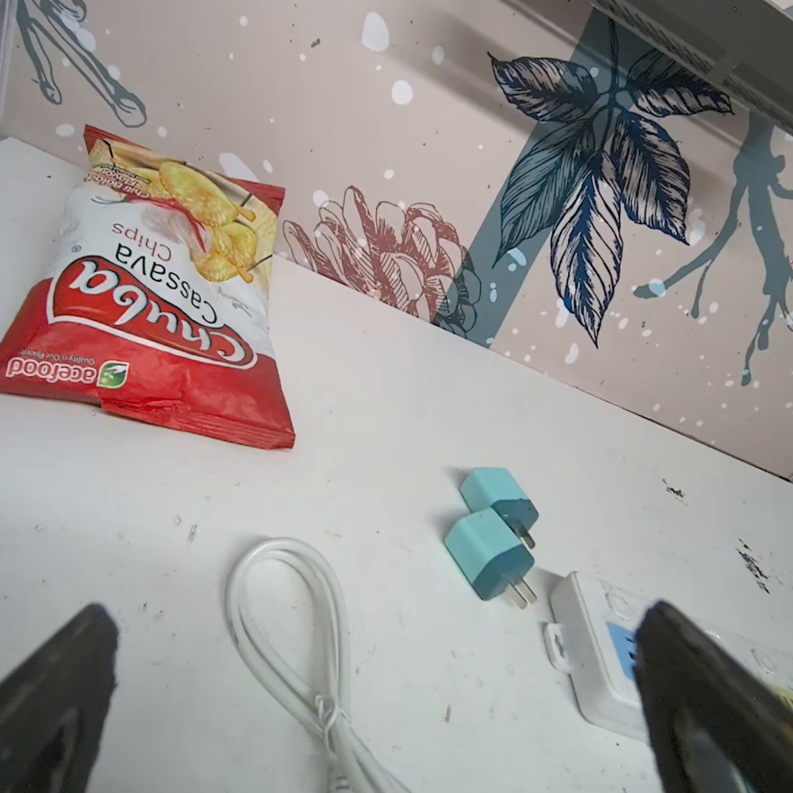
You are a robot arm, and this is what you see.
Seen from the wrist camera, the teal plug adapter at pixel column 489, row 488 is offset from the fingertips by 9.0 centimetres to the right.
The along-axis distance from the fingertips to the teal plug adapter at pixel column 489, row 488 works out to 24.0 centimetres.
